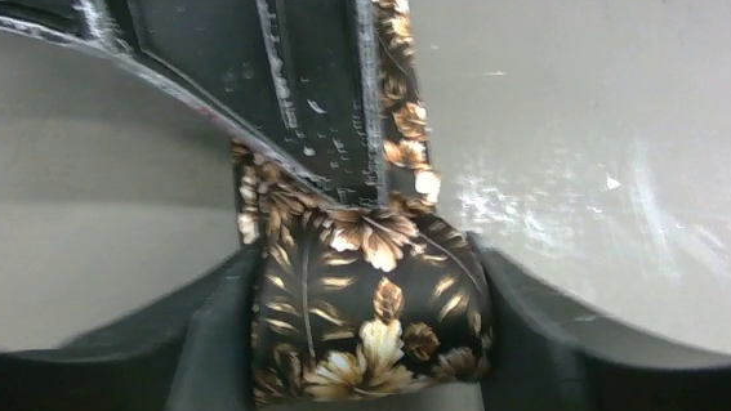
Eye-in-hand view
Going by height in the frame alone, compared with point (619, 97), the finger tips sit lower.
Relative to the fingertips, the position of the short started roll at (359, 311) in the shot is lower.
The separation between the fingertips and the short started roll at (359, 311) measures 0.05 m.
